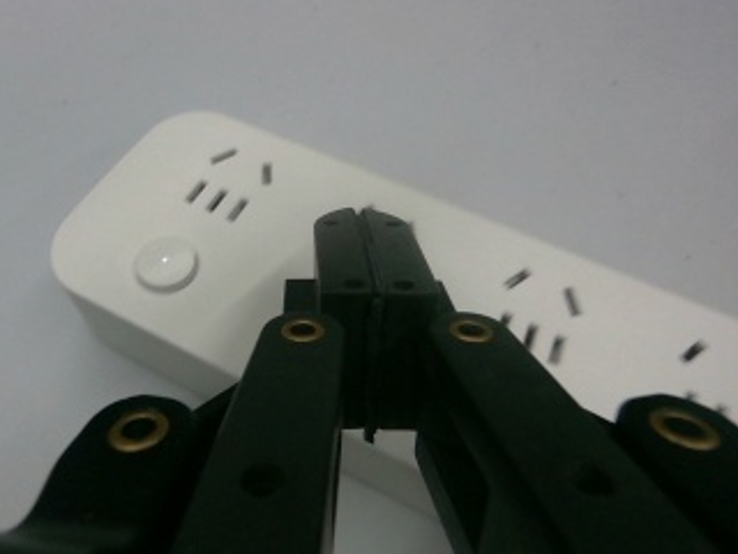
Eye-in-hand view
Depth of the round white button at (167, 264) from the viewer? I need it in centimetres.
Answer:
Roughly 11.7 cm from the viewpoint.
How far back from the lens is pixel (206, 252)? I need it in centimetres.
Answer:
It's 12.2 cm away.
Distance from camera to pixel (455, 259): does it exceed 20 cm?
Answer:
No
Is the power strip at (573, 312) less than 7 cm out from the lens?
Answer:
No
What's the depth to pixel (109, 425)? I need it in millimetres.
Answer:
I'd say 59 mm.
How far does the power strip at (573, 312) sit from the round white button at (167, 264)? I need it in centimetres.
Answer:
Approximately 9.9 cm.
